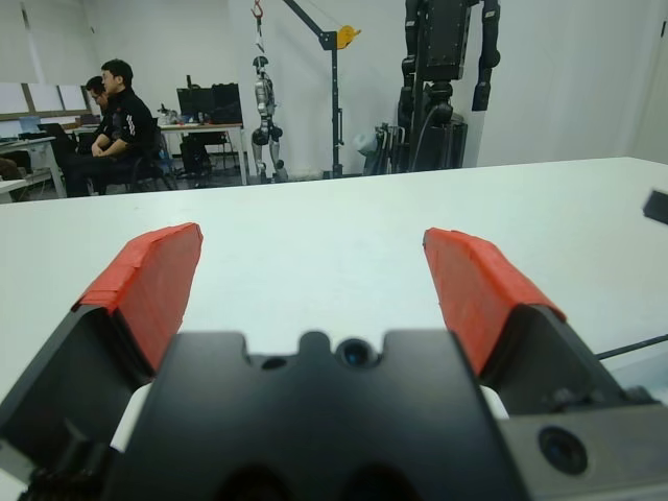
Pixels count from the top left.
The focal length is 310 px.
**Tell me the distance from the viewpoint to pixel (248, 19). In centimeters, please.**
approx. 300.9 cm

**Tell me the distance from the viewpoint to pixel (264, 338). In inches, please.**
approx. 8.5 in

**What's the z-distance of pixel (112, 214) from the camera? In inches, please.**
approx. 19.9 in

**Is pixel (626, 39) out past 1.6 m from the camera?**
yes

